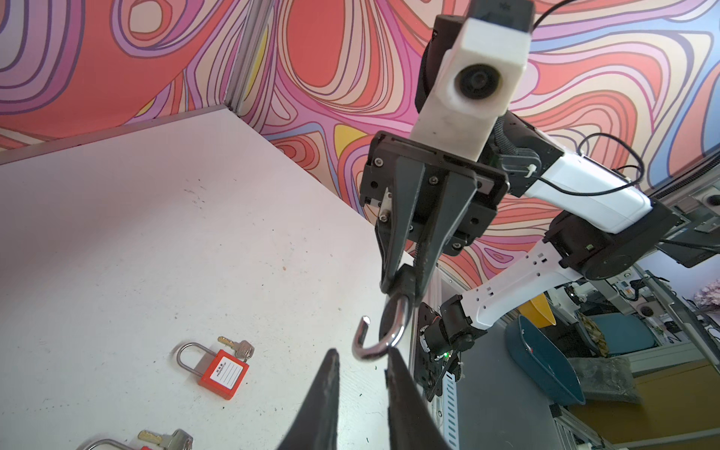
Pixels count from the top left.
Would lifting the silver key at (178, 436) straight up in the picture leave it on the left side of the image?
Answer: Yes
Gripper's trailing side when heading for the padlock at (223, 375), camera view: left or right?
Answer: Right
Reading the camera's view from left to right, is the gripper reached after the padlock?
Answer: Yes
